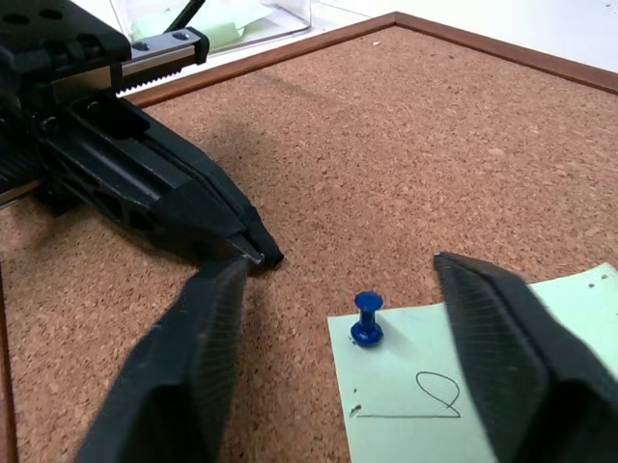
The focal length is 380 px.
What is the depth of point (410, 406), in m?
0.086
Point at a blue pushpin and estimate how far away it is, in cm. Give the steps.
Pixel: (366, 316)
Opposite edges: (366, 291), (366, 346)
Size in the image = 346 − 291 = 55 px
True size ≈ 1.4 cm
Depth = focal length × true size ÷ size in the image = 380 × 1.4 ÷ 55 = 9.7 cm
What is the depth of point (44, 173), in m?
0.125
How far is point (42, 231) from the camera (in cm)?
13.9
